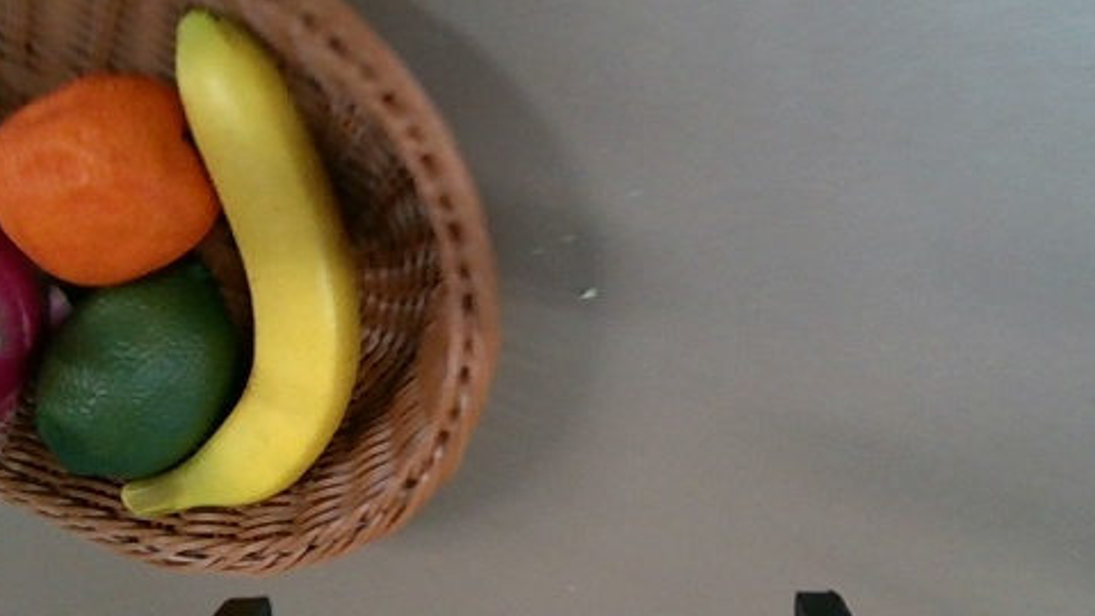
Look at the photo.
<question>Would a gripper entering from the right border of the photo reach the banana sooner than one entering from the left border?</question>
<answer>no</answer>
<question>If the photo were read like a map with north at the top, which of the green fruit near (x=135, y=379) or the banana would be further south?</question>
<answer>the green fruit</answer>
